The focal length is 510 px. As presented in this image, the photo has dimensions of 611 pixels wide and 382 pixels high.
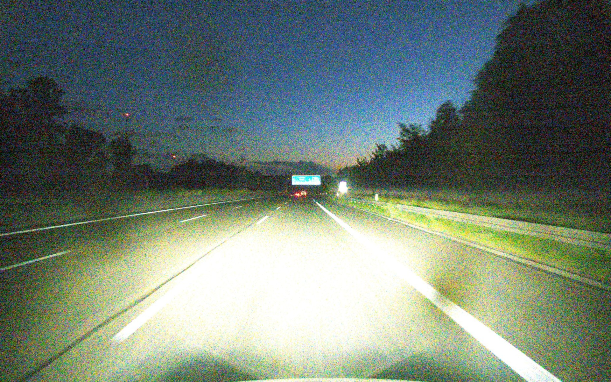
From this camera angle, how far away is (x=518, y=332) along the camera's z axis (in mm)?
5680

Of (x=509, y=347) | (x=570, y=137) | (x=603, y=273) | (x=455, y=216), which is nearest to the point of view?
(x=509, y=347)

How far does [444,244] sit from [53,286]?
1080cm

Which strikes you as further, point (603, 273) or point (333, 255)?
point (333, 255)

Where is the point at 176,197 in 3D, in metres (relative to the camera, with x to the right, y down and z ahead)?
(-11.05, 0.75, 42.42)

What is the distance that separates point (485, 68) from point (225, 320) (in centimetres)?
2975

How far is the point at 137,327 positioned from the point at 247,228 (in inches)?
570

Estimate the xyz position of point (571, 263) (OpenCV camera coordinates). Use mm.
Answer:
(5129, 1414, 10112)

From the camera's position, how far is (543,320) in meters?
6.27

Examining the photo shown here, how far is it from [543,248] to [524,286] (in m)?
3.61

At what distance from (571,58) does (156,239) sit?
50.6 ft

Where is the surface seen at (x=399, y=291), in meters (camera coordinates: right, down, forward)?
(1.36, 1.51, 7.83)

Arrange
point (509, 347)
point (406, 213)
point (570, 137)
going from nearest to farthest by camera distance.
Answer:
1. point (509, 347)
2. point (570, 137)
3. point (406, 213)

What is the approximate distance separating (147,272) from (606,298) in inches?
295

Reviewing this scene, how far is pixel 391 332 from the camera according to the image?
18.3 ft

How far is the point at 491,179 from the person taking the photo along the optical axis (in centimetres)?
2255

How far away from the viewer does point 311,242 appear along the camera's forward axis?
15164 mm

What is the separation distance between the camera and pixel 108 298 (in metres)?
7.02

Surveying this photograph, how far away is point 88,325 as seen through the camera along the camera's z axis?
18.5 ft

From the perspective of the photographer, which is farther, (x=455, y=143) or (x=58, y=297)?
(x=455, y=143)

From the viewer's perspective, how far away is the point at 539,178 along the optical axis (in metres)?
18.1

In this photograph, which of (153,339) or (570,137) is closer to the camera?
(153,339)

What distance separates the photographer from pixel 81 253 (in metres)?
11.6
